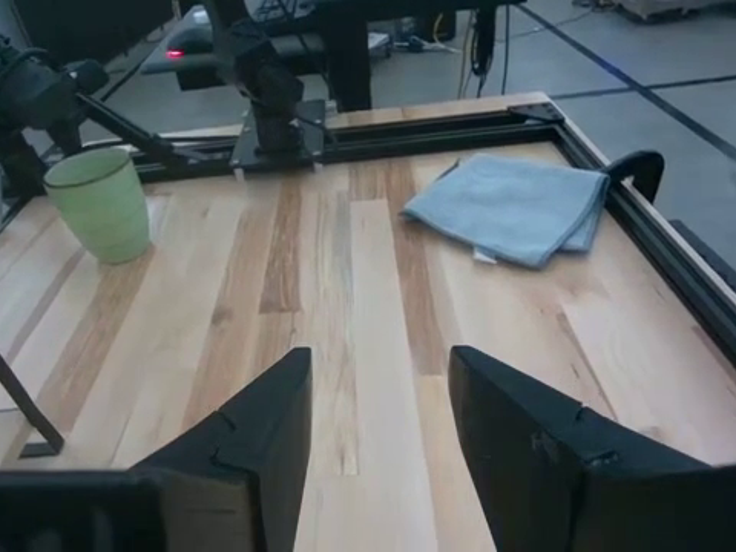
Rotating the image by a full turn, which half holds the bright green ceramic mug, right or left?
left
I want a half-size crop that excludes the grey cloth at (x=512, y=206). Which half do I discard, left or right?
right
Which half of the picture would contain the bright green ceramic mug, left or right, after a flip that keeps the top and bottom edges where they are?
right
